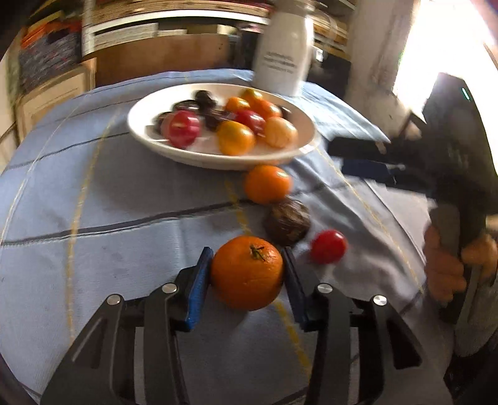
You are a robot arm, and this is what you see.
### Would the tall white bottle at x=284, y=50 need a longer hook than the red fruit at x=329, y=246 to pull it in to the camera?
yes

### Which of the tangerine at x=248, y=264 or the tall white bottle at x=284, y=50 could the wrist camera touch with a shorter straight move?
the tangerine

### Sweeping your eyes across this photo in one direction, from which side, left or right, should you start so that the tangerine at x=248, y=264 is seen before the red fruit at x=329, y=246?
left

